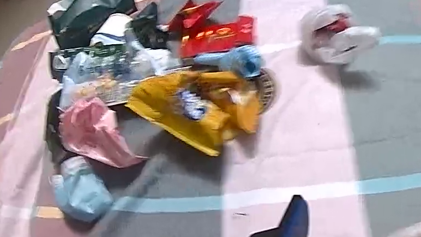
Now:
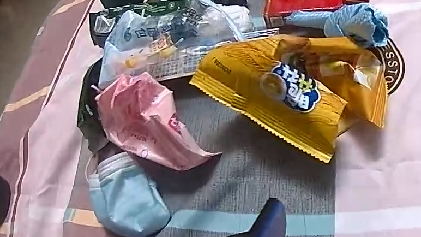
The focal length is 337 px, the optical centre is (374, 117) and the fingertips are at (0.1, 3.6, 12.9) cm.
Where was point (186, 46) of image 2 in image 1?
[123, 80]
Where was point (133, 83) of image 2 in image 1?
[88, 105]
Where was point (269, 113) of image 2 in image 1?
[176, 125]
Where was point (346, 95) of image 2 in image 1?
[229, 111]
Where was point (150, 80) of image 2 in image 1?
[99, 102]
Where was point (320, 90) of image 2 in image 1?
[208, 107]
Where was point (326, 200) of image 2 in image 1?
[217, 186]
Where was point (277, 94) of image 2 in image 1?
[179, 110]
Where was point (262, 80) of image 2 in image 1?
[170, 101]
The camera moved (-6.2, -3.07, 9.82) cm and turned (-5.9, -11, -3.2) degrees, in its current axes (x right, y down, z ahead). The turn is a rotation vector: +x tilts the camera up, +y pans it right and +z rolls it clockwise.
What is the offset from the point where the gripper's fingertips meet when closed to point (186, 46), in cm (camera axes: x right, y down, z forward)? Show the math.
Match in image 1: (123, 80)
Lens distortion: too large to triangulate
Depth by eye ≈ 26.1 cm
Right of the camera ≈ -16.7 cm
Down from the camera ≈ -6.4 cm
Offset = (right, down, depth) − fingertips = (-16.7, -6.4, 26.1) − (0.1, 3.6, 12.9) = (-16.8, -10.0, 13.2) cm
If I closed now, would that point be between the fingertips? no
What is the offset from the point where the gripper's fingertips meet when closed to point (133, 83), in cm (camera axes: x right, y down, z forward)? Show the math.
Match in image 1: (88, 105)
Lens distortion: too large to triangulate
Depth by eye ≈ 18.4 cm
Right of the camera ≈ -16.2 cm
Down from the camera ≈ -2.3 cm
Offset = (right, down, depth) − fingertips = (-16.2, -2.3, 18.4) − (0.1, 3.6, 12.9) = (-16.3, -5.9, 5.5) cm
If I closed now, would that point be between the fingertips? no
